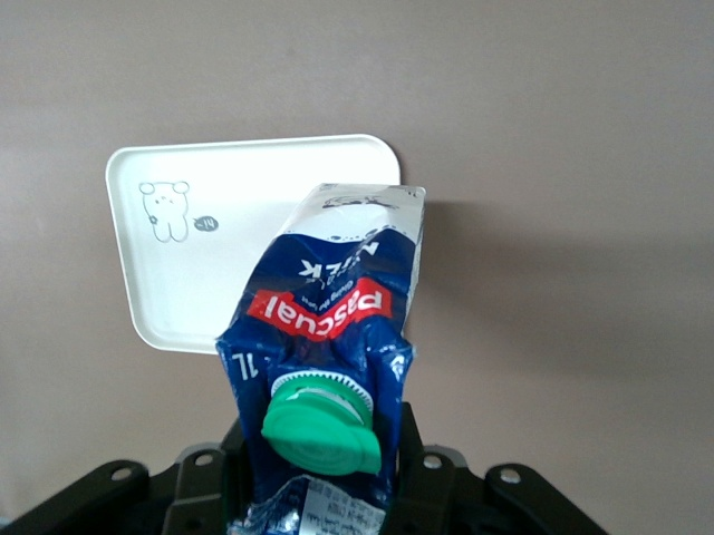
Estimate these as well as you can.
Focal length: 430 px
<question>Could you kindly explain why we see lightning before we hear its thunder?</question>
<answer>We see lightning first because light travels much faster than sound.</answer>
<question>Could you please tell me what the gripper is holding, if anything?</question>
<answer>The gripper is holding a blue and white Pascual pouch or carton with a green cap.</answer>
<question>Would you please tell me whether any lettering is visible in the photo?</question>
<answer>Yes, there is lettering visible in the photo.</answer>
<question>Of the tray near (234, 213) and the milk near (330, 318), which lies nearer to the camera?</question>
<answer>Should be the milk.</answer>
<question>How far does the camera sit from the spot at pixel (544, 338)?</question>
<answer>I'd say 39.1 cm.</answer>
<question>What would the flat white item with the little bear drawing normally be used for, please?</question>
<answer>It would normally be used for serving, carrying or holding food and small items.</answer>
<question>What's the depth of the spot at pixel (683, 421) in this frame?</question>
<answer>The camera is 38.0 cm from the spot at pixel (683, 421).</answer>
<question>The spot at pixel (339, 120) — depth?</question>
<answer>Around 38.8 cm.</answer>
